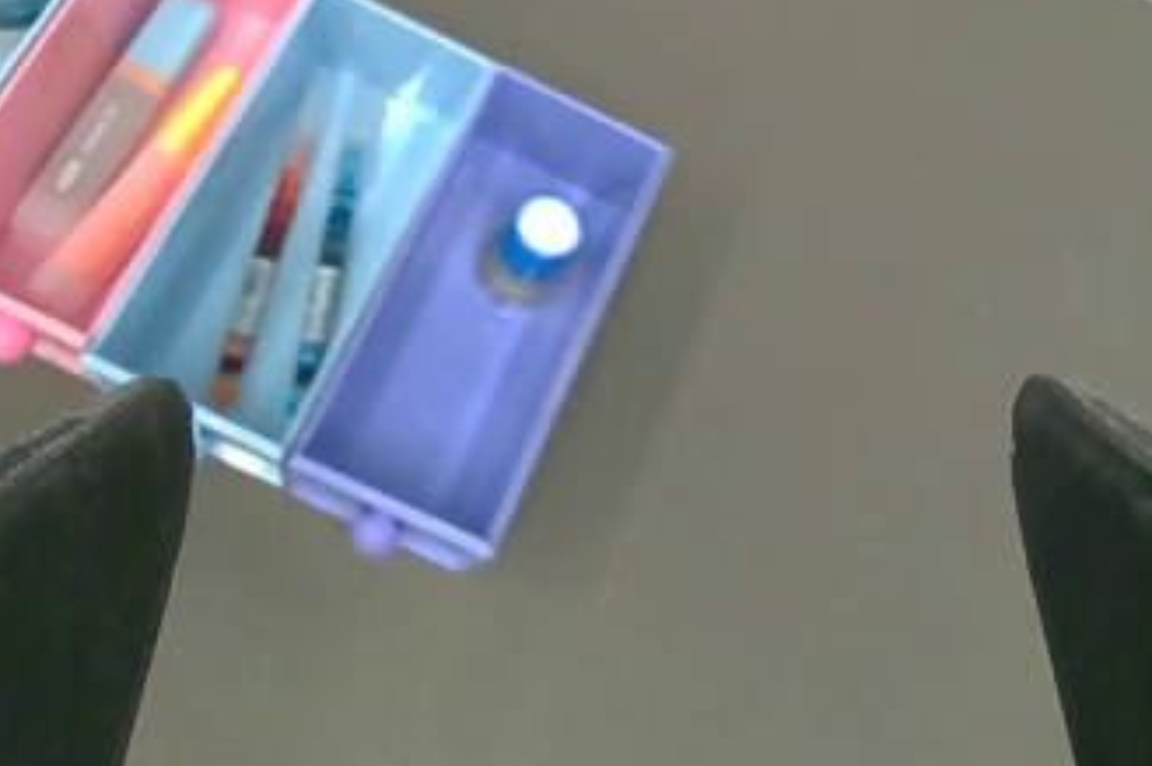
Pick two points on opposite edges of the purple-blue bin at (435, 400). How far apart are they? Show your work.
Physical size ≈ 18.1 cm
Edges: (372, 550), (571, 102)
Apparent size = √((571 − 372)² + (550 − 102)²) = 490 px
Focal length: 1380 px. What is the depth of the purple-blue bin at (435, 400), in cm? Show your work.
Depth = focal length × physical size / apparent size = 1380 × 18.1 / 490 = 51.0 cm
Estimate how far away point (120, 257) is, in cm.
52.5
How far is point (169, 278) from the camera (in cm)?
50.8
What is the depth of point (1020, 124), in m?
0.643
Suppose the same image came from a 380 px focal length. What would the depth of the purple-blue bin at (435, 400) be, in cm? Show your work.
Depth = focal length × physical size / apparent size = 380 × 18.1 / 490 = 14.0 cm
